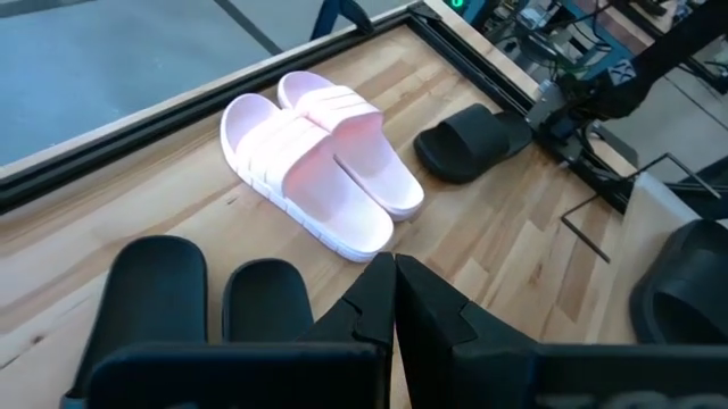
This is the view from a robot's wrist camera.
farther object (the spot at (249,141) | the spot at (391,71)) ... the spot at (391,71)
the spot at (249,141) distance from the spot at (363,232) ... 16 centimeters
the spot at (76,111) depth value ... 127 centimeters
